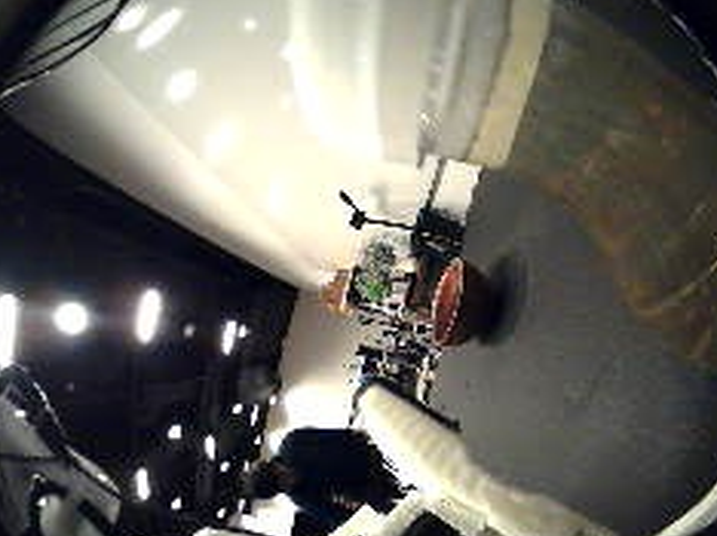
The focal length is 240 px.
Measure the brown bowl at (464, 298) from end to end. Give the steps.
Physical size ≈ 14.8 cm
Endpoints: (464, 261), (464, 341)
Size in the image = 341 - 261 = 80 px
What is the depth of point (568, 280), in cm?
23.5
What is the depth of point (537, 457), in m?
0.19
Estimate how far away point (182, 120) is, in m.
0.70
